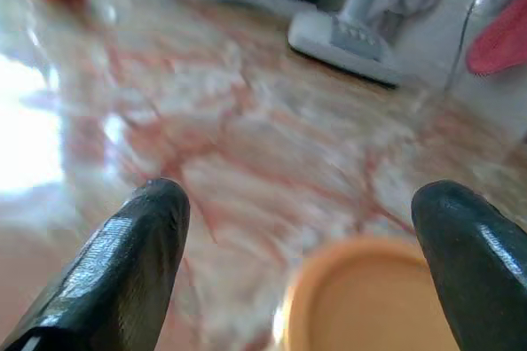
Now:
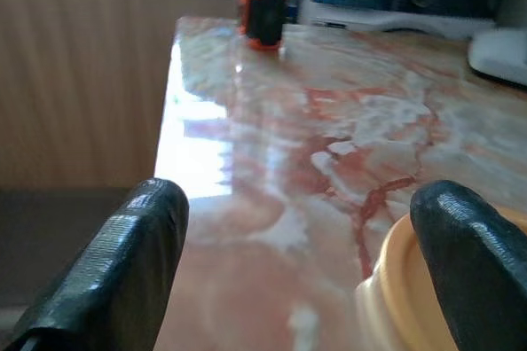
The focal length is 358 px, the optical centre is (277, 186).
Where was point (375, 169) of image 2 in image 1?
[176, 137]
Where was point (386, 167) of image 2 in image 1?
[188, 134]
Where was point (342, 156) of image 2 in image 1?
[139, 124]
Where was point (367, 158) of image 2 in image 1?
[168, 126]
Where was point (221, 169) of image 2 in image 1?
out of view
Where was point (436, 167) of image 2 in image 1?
[239, 134]
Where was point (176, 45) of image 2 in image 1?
out of view
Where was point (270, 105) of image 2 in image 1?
[59, 65]
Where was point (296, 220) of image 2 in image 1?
[72, 193]
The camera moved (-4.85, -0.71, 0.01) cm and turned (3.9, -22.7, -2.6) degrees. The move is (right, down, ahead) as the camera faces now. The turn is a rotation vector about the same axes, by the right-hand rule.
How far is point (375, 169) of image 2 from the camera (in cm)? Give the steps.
In image 1: (176, 137)
Lens distortion: small
Without the rotation = (176, 137) rotated by (-3.9, 22.7, 2.6) degrees = (322, 162)
Shift in x = 322 - 375 = -53 px
Pixels from centre = 322 - 277 = 45 px
Depth = (focal length * move right - pixels from centre * move ahead) / shift = (358 * (-4.85) - 45 * 0.01) / (-53) = (-1736.3 - 0.45) / (-53) = -1736.75 / (-53) = 32.8 cm
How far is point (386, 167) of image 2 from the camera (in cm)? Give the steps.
In image 1: (188, 134)
Lens distortion: small
Without the rotation = (188, 134) rotated by (-3.9, 22.7, 2.6) degrees = (334, 159)
Shift in x = 334 - 386 = -52 px
Pixels from centre = 334 - 277 = 57 px
Depth = (focal length * move right - pixels from centre * move ahead) / shift = (358 * (-4.85) - 57 * 0.01) / (-52) = (-1736.3 - 0.57) / (-52) = -1736.87 / (-52) = 33.4 cm
